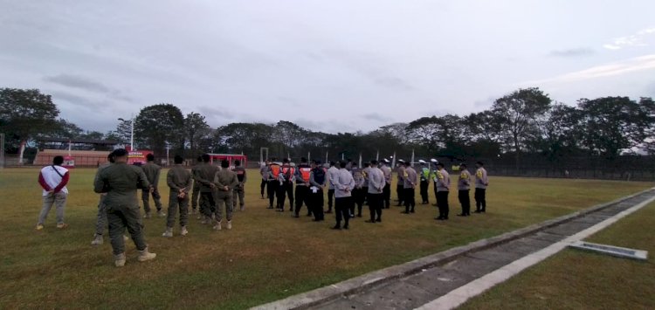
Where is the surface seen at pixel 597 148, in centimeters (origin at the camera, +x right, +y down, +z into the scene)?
(4150, -107, 5369)

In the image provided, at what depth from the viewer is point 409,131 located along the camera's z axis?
7369 cm

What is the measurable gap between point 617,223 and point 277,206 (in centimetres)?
1024

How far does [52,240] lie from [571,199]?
19795mm

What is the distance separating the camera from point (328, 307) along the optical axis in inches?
159

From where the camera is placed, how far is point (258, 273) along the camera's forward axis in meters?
5.04

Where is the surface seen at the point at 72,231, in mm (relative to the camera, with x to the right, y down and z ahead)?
(-5522, 1661, 7559)

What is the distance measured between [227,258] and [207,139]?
68.7 m

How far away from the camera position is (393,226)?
902cm

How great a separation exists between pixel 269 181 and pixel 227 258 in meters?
6.78

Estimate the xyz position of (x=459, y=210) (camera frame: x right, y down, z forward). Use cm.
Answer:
(468, 198, 1236)

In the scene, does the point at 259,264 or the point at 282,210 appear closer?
the point at 259,264

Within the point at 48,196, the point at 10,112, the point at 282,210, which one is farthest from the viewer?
the point at 10,112

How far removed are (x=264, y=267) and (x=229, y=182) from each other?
3402 mm

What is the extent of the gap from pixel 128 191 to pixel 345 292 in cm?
374

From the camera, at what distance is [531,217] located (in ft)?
35.9

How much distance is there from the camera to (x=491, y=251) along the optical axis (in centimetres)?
681

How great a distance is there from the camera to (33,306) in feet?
12.6

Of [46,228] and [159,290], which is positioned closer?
[159,290]

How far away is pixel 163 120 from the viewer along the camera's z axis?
210 feet

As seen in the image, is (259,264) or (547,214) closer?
(259,264)

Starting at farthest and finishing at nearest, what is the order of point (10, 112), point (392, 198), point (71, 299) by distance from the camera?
point (10, 112), point (392, 198), point (71, 299)

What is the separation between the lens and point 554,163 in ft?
173
